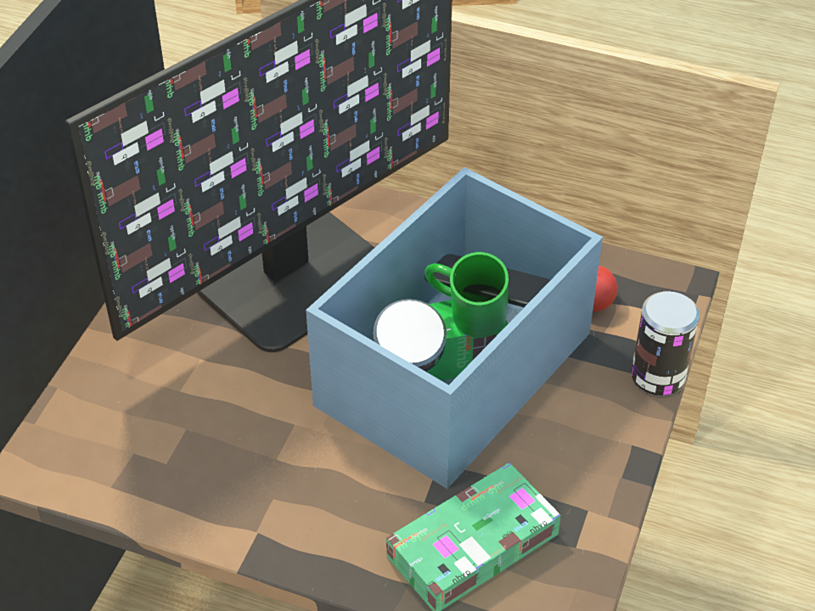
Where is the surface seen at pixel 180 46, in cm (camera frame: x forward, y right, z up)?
(323.5, -50.3, 57.5)

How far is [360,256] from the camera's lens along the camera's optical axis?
1909 millimetres

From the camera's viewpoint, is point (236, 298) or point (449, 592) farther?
point (236, 298)

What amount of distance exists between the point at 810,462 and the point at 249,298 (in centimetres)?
110.0

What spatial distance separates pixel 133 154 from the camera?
61.07 inches

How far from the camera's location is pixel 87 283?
1.96 metres

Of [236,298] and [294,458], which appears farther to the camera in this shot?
[236,298]

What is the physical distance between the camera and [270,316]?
72.33 inches

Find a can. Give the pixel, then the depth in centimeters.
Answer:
(412, 332), 168.0 centimeters

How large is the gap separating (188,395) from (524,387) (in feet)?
1.33

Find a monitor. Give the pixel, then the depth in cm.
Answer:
(259, 160), 170.2 cm

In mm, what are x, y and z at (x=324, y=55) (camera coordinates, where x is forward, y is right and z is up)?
(1678, -95, 287)

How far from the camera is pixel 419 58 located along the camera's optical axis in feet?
5.93

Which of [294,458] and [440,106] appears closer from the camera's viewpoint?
[294,458]

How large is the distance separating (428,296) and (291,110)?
12.34 inches

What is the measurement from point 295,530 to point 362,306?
27.4 cm

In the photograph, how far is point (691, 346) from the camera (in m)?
1.71

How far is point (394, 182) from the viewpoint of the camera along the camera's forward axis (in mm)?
2293

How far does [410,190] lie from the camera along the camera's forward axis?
229.3 centimetres
